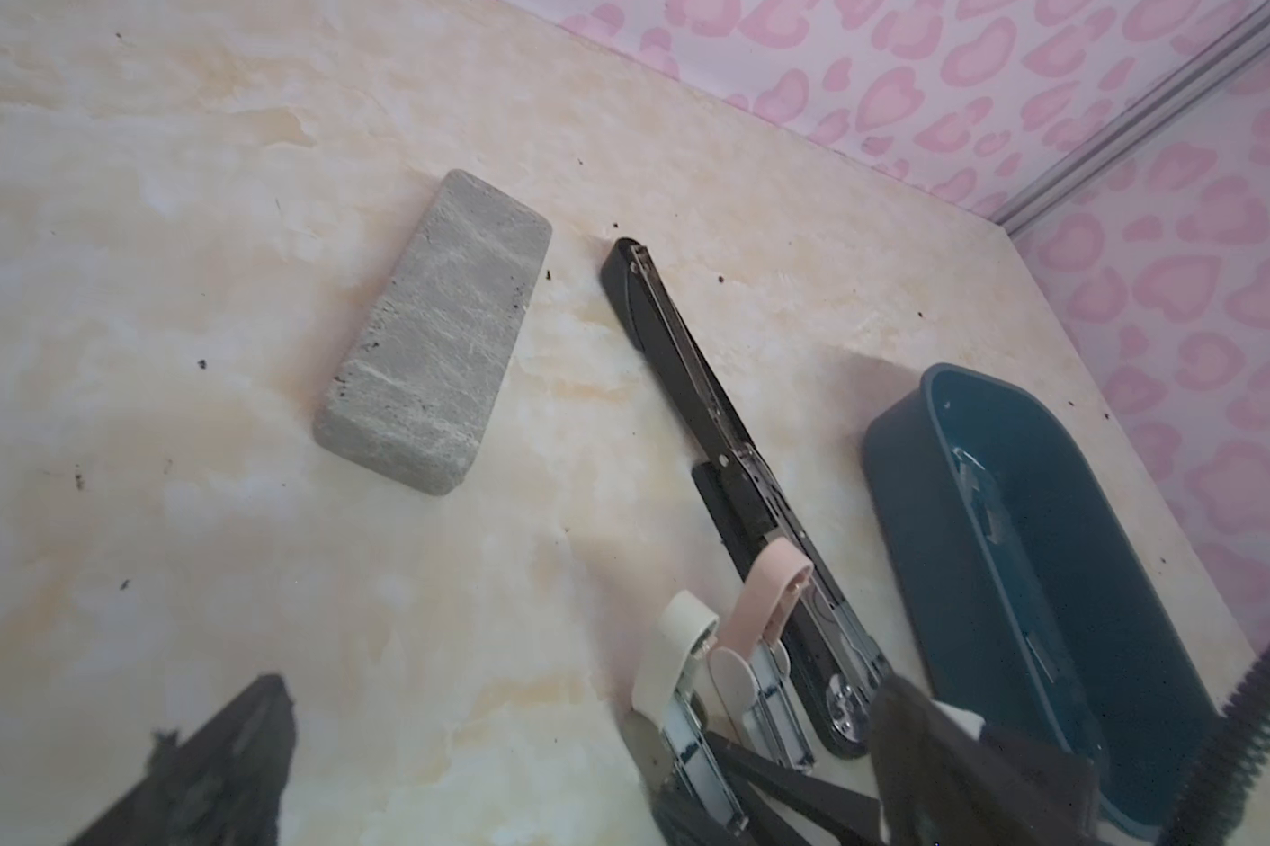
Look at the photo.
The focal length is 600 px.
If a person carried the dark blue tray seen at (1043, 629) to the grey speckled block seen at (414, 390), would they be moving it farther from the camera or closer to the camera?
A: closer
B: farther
A: closer
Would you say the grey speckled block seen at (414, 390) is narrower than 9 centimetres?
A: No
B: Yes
B: Yes
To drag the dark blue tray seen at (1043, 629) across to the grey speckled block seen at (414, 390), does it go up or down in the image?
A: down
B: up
B: up
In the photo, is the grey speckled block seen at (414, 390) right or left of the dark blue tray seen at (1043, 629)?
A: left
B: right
A: left
